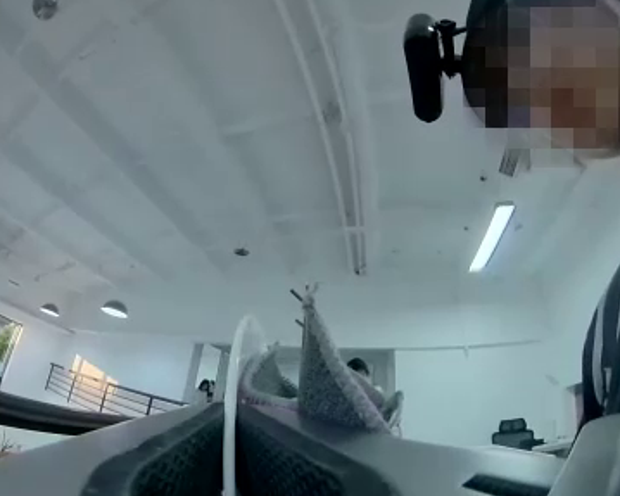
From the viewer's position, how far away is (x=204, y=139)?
2695 millimetres

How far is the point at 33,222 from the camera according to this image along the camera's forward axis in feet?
10.613

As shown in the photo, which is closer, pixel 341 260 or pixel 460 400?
pixel 460 400

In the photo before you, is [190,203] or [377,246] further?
[377,246]

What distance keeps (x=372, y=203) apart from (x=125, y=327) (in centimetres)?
547.2

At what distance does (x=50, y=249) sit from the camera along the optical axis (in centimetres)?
382.3

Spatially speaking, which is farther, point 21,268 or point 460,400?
point 21,268

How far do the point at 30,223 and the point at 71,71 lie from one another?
3652mm

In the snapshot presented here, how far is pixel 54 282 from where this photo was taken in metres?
4.836

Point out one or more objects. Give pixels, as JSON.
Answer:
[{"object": "plate", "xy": [230, 419]}]

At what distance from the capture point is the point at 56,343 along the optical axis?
455.1 cm

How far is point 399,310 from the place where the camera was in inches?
163.90

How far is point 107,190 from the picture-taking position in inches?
123.99

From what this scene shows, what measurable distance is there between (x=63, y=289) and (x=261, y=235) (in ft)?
20.722

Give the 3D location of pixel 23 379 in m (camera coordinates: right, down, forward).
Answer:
(-6.899, 3.250, 3.432)

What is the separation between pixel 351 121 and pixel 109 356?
6.363 metres

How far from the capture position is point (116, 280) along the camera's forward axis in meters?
5.036

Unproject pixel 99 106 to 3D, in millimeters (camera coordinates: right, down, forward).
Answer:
(-2217, -1711, 2153)
